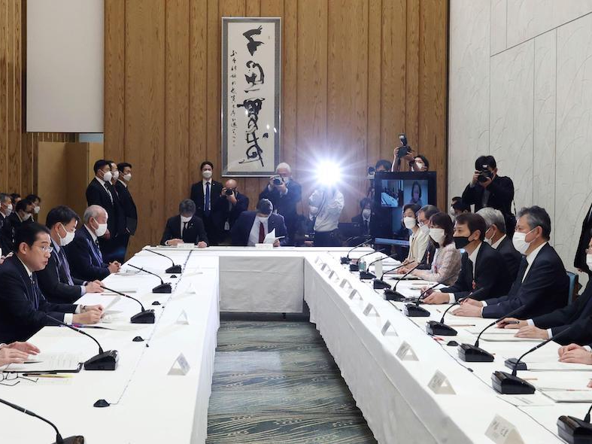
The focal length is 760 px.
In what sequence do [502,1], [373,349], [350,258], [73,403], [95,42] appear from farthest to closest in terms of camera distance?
[95,42] → [502,1] → [350,258] → [373,349] → [73,403]

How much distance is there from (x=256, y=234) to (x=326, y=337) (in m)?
2.66

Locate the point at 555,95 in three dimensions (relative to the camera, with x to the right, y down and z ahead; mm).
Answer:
(2175, -1062, 6356)

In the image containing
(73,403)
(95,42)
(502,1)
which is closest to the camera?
(73,403)

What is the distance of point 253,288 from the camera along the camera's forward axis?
20.3ft

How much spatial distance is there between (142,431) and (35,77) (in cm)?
803

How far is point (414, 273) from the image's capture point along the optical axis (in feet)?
16.8

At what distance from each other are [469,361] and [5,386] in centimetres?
150

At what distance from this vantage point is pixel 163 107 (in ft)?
30.4

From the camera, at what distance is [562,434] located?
1.79 metres

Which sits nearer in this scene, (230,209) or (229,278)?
(229,278)

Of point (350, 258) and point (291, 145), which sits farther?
point (291, 145)

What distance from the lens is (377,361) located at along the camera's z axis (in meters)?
2.97

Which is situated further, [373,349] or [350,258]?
[350,258]

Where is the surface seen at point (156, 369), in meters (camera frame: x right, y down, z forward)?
(-0.45, 0.48, 2.45)

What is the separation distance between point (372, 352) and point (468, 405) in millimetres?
1009

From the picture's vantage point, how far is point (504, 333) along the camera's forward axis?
10.1ft

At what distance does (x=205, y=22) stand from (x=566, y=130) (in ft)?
15.8

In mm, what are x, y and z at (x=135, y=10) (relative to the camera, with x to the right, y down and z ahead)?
(-1959, -2577, 9200)

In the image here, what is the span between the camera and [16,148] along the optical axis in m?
8.82

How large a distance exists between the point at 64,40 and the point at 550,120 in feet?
19.1

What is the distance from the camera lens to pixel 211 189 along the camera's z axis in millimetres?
8604

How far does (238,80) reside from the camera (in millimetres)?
9153
